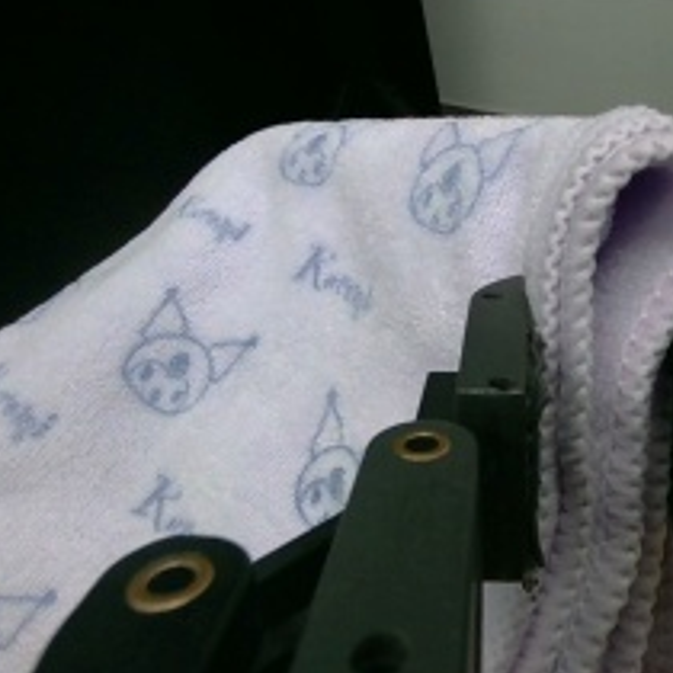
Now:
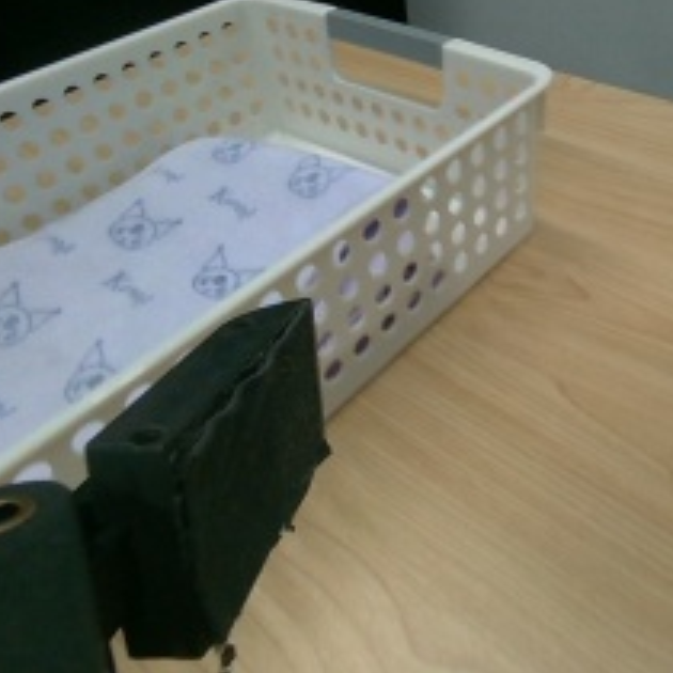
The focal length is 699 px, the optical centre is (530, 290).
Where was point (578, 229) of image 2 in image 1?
hidden
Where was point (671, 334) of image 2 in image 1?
out of view
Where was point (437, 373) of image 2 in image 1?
hidden
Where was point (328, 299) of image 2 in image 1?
hidden
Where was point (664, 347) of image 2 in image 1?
out of view
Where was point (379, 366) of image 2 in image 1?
hidden
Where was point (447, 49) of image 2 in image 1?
hidden
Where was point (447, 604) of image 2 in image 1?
out of view
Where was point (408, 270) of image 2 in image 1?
hidden
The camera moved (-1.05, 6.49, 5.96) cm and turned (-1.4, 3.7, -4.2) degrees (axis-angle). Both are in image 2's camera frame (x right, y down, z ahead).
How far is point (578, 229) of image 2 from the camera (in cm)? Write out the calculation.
Same point in image 1: hidden, so can't triangulate
Depth by eye ≈ 35.0 cm
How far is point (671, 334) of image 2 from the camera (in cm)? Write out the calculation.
Same point in image 1: out of view, so can't triangulate
Depth by eye ≈ 29.3 cm
